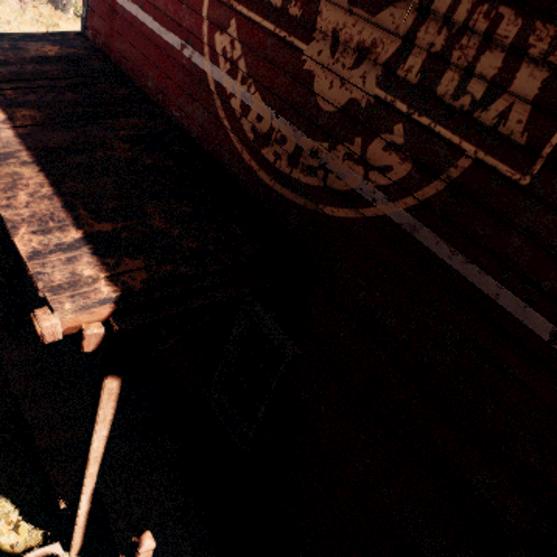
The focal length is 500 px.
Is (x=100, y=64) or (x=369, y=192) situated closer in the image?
(x=369, y=192)

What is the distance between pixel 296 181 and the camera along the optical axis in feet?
16.0

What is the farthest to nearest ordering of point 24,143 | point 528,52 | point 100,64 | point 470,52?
point 100,64 → point 24,143 → point 470,52 → point 528,52

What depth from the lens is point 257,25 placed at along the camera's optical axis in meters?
5.21

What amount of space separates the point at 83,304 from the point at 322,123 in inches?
100

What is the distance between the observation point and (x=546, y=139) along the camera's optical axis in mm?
3185

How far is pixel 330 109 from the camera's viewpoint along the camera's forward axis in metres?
4.54

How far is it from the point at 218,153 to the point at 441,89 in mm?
2782

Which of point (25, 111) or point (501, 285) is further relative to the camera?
point (25, 111)

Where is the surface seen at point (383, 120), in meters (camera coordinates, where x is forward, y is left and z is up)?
(4.11, -0.82, 1.19)

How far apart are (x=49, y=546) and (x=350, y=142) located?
18.0ft

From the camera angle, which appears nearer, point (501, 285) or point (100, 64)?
point (501, 285)

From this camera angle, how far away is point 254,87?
208 inches

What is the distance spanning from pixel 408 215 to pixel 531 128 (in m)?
0.99

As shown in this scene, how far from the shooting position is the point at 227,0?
552 cm

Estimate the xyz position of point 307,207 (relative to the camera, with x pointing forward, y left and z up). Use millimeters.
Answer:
(4793, -270, 617)

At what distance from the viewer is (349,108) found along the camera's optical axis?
4360mm

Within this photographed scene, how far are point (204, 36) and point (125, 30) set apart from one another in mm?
2036

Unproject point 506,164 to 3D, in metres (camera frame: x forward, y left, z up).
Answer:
(3.37, -1.48, 0.71)

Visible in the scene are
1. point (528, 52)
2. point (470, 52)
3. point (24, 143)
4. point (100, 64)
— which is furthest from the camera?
point (100, 64)

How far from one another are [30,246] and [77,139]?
6.57 ft

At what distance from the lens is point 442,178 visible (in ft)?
12.2

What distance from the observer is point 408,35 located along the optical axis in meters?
3.91
